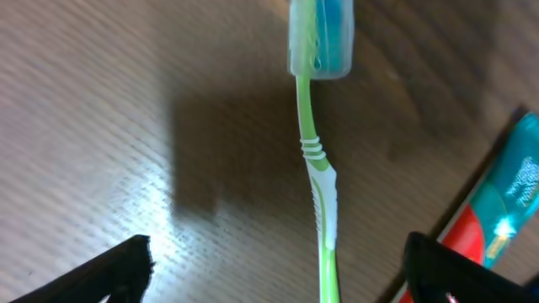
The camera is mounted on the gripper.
### What is the toothbrush handle located at <320, 194>'s position relative to the fingertips, in the tool frame? Measure in metres. Reply in plain English.
Estimate: 0.022 metres right, 0.004 metres up and 0.028 metres forward.

### How far away along the pointing direction is the toothpaste tube located at <497, 219> from the gripper fingertips? Measure in metres. Reply in plain English.
Something like 0.024 metres.

### What lateral offset separates the toothpaste tube located at <497, 219> from the gripper's fingertips? Measure in metres. Reply in plain English.
Something like 0.101 metres right.

